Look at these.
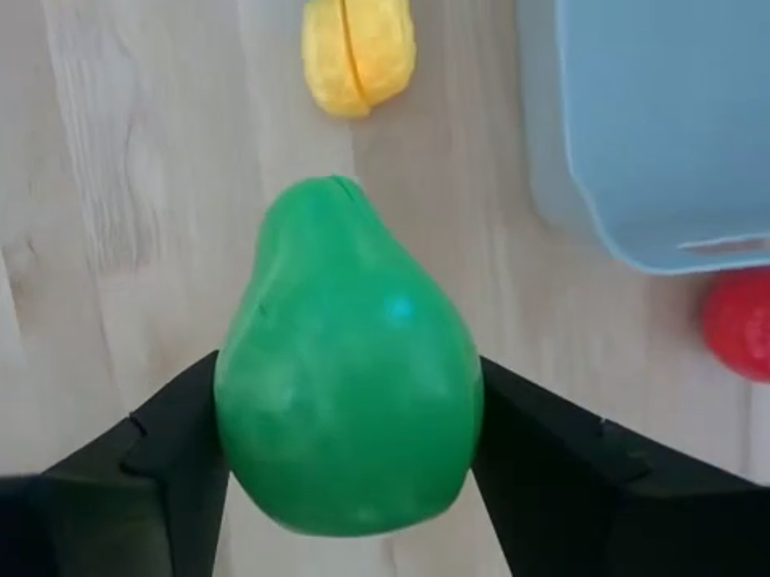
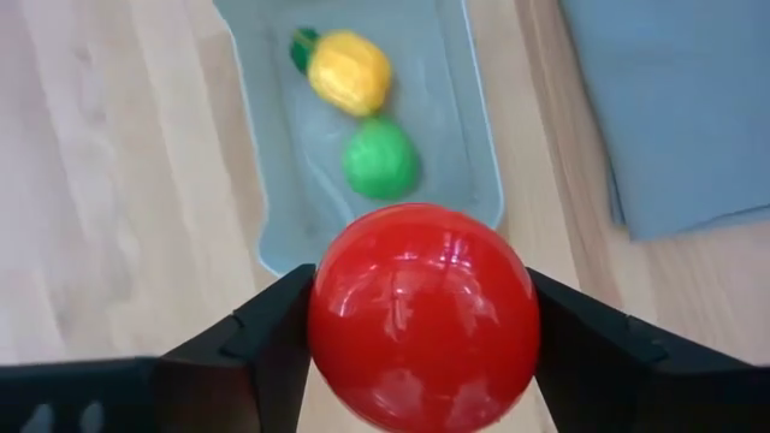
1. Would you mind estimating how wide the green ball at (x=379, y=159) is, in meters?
0.049 meters
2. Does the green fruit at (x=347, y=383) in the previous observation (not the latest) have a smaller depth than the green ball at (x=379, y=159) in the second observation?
yes
